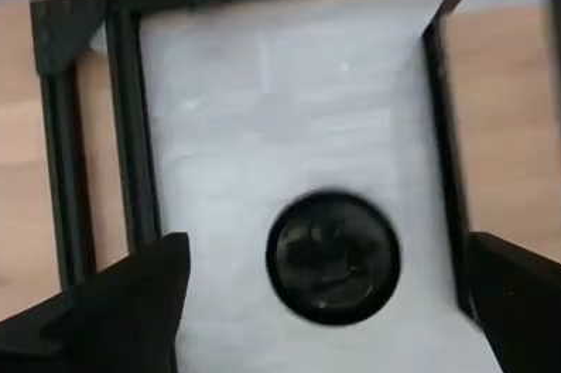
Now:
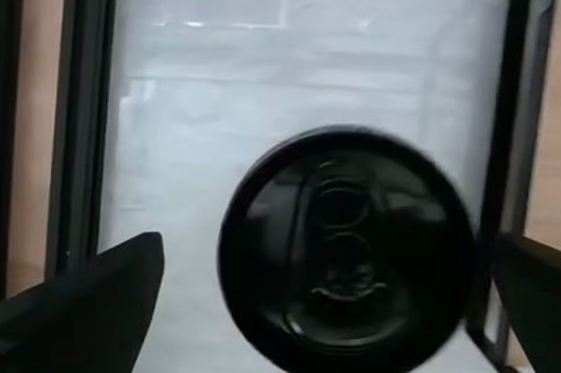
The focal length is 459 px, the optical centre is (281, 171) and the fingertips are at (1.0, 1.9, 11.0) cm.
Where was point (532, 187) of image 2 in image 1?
[467, 191]
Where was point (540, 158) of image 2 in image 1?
[468, 170]
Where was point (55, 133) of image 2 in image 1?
[127, 232]
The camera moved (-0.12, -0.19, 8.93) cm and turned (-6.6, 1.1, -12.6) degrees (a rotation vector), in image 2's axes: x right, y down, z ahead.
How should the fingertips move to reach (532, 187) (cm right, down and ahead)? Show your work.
In image 1: (467, 191)
Lens distortion: small
Corrected for the turn = (467, 191) rotated by (6.6, -1.1, 12.6) degrees = (453, 177)
Disparity in x = 453 - 532 = -79 px
Pixels from centre = 453 - 281 = 172 px
Depth = (focal length * move right - pixels from centre * move ahead) / disparity = (459 * (-0.12) - 172 * 8.93) / (-79) = (-55.08 - 1535.96) / (-79) = -1591.04 / (-79) = 20.1 cm
Right of the camera = (x - centre x) * depth / focal length = (532 - 281) * 20.1 / 459 = 11.0 cm
Down from the camera = (y - centre y) * depth / focal length = (187 - 171) * 20.1 / 459 = 0.7 cm
Offset = (right, down, depth) - fingertips = (11.0, 0.7, 20.1) - (1.0, 1.9, 11.0) = (10.0, -1.2, 9.1) cm
Between the fingers? no
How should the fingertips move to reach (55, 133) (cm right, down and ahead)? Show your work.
In image 1: (127, 232)
Lens distortion: small
Corrected for the turn = (127, 232) rotated by (6.6, -1.1, 12.6) degrees = (114, 143)
Disparity in x = 114 - 55 = 59 px
Pixels from centre = 114 - 281 = -167 px
Depth = (focal length * move right - pixels from centre * move ahead) / disparity = (459 * (-0.12) - (-167) * 8.93) / 59 = (-55.08 - (-1491.31)) / 59 = 1436.23 / 59 = 24.3 cm
Right of the camera = (x - centre x) * depth / focal length = (55 - 281) * 24.3 / 459 = -12.0 cm
Down from the camera = (y - centre y) * depth / focal length = (133 - 171) * 24.3 / 459 = -2.0 cm
Offset = (right, down, depth) - fingertips = (-12.0, -2.0, 24.3) - (1.0, 1.9, 11.0) = (-13.0, -3.9, 13.3) cm
Between the fingers? no
